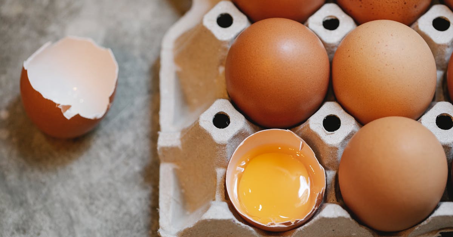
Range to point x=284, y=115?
Approximately 0.280 metres.
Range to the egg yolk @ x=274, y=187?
Approximately 0.279 metres.
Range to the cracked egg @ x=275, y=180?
Approximately 0.281 metres.
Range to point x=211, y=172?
Approximately 0.292 metres.
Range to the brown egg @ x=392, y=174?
Approximately 0.247 metres.
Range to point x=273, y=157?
Approximately 0.287 metres.
